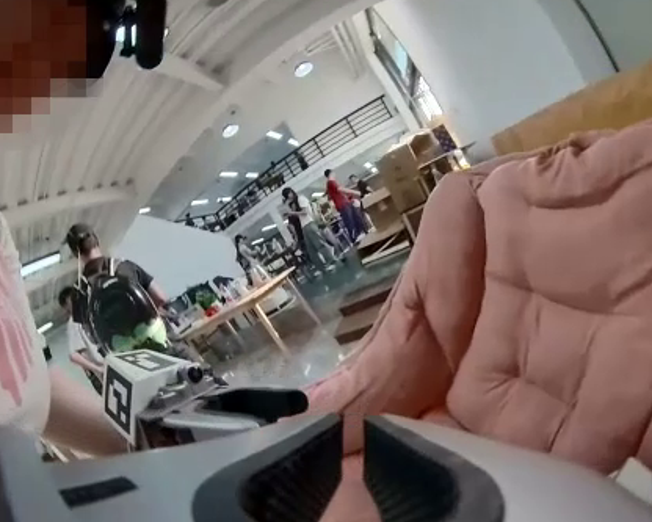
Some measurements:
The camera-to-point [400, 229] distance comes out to 2.53 meters.
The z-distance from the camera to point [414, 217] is 2.22 meters.
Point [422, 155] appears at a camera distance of 2.19 meters.
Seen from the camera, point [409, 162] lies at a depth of 2.20 meters.
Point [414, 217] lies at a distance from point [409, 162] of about 0.54 meters.
